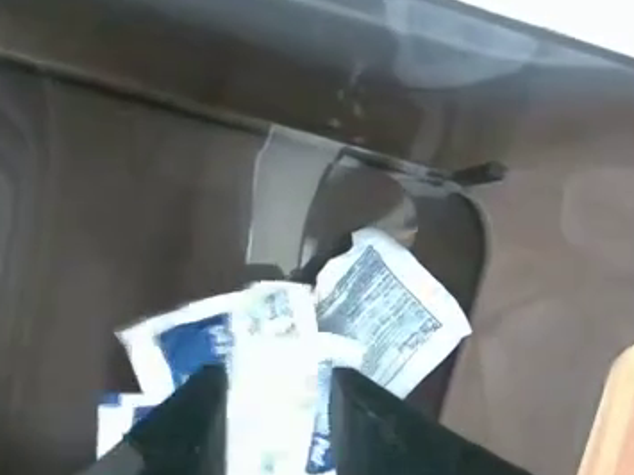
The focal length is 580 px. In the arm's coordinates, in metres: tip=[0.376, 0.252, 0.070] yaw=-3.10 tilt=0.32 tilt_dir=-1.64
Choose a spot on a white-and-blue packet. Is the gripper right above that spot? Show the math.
White-and-blue packet: pixel (268, 458)
Going straight down, the gripper lands at: (270, 371)
Error right in the picture ≈ 0.000 m
Error up in the picture ≈ -0.024 m
Picture right, in the arm's axes = (cos(yaw), sin(yaw)) = (cos(-3.10), sin(-3.10)) = (-0.999, -0.042)
Picture up, in the arm's axes = (-sin(yaw), cos(yaw)) = (0.042, -0.999)
Move = error right × picture right + error up × picture up = 0.000 × (-0.999, -0.042) + (-0.024) × (0.042, -0.999) = (-0.001, 0.024) m
Goal = tip + move = (0.376, 0.252) + (-0.001, 0.024) = (0.375, 0.276) m
Distance to move = √((-0.001)² + 0.024²) = 0.024 m
Lined up (within 0.02 m)? 0.024 ≥ 0.02, so no
